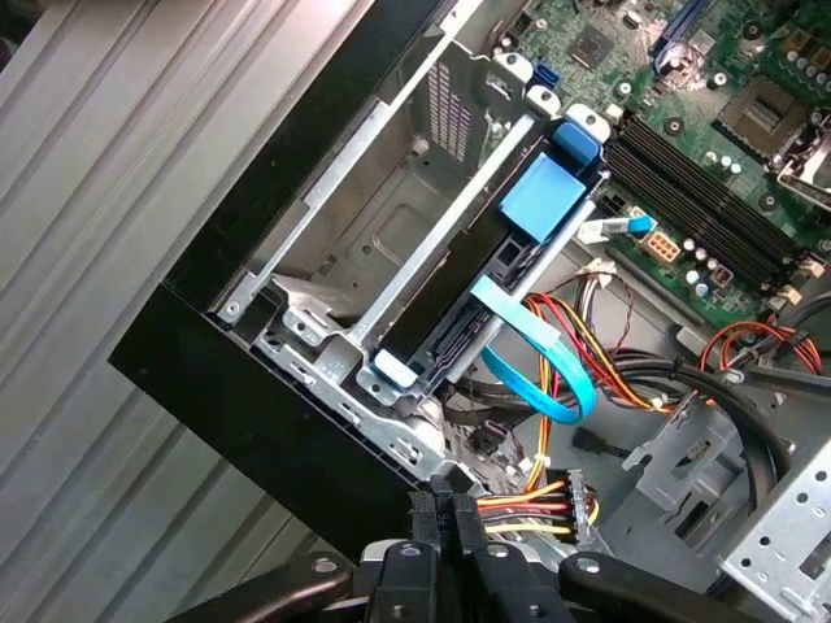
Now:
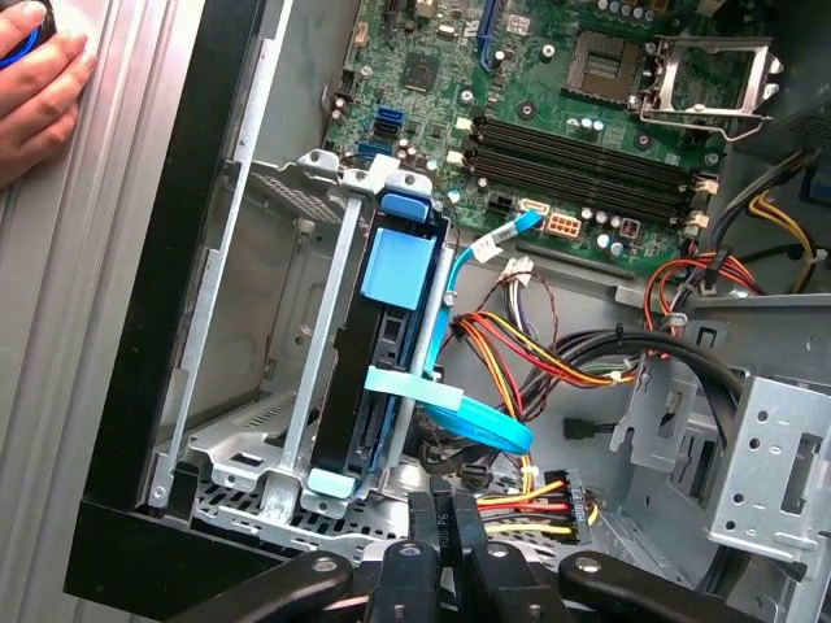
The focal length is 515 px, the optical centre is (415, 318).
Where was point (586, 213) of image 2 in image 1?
[688, 244]
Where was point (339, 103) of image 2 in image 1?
[505, 42]
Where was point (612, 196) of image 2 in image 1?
[718, 239]
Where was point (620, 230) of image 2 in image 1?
[712, 273]
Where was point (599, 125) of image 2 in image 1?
[736, 168]
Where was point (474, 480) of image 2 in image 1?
[486, 441]
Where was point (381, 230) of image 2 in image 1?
[543, 155]
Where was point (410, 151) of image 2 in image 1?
hidden
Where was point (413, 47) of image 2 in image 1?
[594, 20]
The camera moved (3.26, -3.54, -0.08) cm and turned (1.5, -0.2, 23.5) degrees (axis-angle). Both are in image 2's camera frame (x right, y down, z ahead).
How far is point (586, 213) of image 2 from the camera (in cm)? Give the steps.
Same point in image 1: (688, 244)
Lens distortion: small
With the camera's turn undone = (688, 244) rotated by (-1.5, 0.2, -23.5) degrees = (639, 155)
Shift in y = 155 − 213 = -58 px
Pixels from centre = 155 − 318 = -163 px
Depth = (focal length × move down − pixels from centre × move ahead) ÷ shift = (515 × (-3.54) − (-163) × (-0.08)) ÷ (-58) = (-1823.1 − 13.04) ÷ (-58) = -1836.14 ÷ (-58) = 31.7 cm
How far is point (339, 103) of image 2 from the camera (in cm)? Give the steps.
Same point in image 1: (505, 42)
Lens distortion: small
With the camera's turn undone = (505, 42) rotated by (-1.5, 0.2, -23.5) degrees = (392, 46)
Shift in y = 46 − 103 = -57 px
Pixels from centre = 46 − 318 = -272 px
Depth = (focal length × move down − pixels from centre × move ahead) ÷ shift = (515 × (-3.54) − (-272) × (-0.08)) ÷ (-57) = (-1823.1 − 21.76) ÷ (-57) = -1844.86 ÷ (-57) = 32.4 cm
